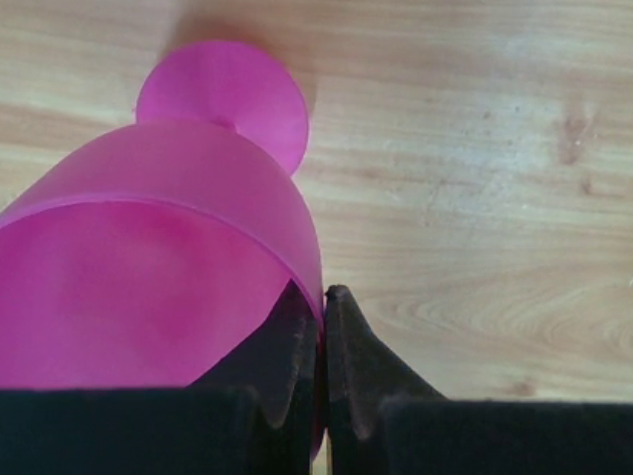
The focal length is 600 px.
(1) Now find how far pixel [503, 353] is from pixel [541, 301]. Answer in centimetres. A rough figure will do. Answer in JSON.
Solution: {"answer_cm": 4}
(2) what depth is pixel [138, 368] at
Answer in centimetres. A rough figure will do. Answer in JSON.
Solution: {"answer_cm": 16}
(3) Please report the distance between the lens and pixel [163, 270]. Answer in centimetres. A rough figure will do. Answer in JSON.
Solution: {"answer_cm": 17}
